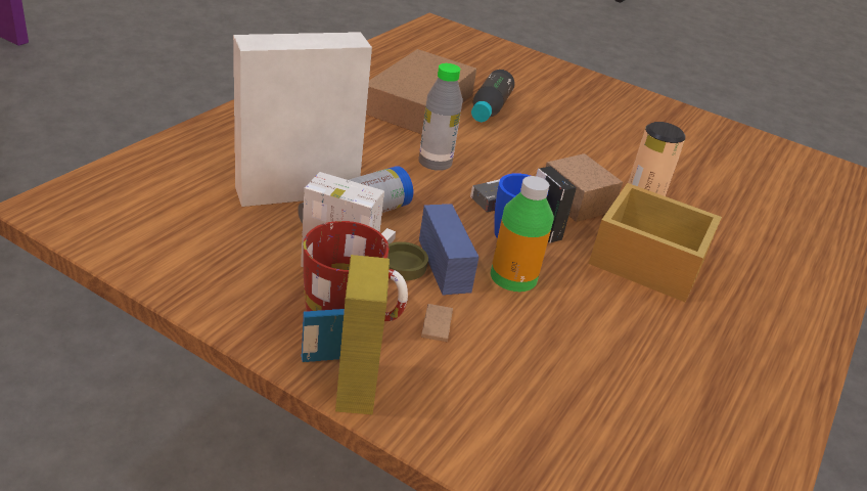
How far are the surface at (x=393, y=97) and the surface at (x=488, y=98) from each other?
15.6 centimetres
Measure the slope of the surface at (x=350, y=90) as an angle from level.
90°
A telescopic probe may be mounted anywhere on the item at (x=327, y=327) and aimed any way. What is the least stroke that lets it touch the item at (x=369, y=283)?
0.9 centimetres
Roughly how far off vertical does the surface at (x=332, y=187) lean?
90°
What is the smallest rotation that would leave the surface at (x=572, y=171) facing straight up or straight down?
0°
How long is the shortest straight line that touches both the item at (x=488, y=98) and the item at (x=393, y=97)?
1.6 centimetres
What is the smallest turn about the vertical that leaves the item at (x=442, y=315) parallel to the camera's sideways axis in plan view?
83°
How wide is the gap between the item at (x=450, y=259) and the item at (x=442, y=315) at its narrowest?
2.6 centimetres
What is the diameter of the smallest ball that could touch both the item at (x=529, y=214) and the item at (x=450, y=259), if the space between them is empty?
3.3 centimetres
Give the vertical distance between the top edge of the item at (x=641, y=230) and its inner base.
5.9 centimetres
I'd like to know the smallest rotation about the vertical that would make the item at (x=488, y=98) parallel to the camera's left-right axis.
72°
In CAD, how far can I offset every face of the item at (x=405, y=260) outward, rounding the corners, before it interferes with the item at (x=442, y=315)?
5.0 centimetres
